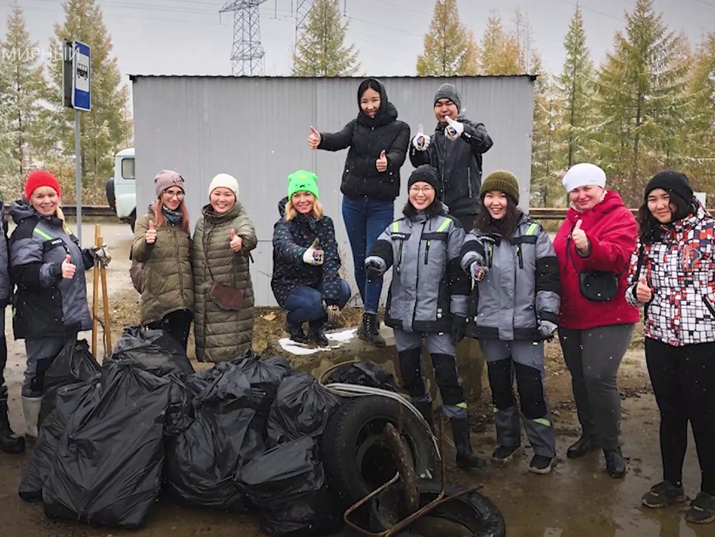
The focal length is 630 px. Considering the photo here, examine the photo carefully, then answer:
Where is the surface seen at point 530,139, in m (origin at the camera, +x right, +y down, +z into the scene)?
(2.23, -1.66, 8.33)

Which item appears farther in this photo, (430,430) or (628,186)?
(628,186)

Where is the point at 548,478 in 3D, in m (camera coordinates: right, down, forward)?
(1.16, 1.28, 3.95)

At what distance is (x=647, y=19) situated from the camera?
25.2m

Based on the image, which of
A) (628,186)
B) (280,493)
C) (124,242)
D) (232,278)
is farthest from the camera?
(628,186)

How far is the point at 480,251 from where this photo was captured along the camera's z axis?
392 cm

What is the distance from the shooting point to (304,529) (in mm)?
3150

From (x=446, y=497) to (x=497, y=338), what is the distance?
42.3 inches

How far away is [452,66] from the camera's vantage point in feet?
96.9

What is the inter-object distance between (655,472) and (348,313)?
4292mm

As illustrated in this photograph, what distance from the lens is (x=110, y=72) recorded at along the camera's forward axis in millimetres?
29620

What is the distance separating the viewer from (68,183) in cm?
2931

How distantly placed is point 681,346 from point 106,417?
9.99 ft

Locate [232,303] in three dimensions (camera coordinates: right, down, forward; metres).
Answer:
(-0.88, 0.24, 4.42)

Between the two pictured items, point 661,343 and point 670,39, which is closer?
point 661,343

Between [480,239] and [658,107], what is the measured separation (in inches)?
969

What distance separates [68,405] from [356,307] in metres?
5.10

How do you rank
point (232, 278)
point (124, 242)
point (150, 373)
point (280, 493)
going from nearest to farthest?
point (280, 493) < point (150, 373) < point (232, 278) < point (124, 242)

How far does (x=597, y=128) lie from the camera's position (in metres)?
25.6

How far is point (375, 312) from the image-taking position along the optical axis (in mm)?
4944

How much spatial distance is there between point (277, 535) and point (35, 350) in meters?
2.11

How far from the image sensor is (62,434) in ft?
11.0

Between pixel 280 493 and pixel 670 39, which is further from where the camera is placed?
pixel 670 39
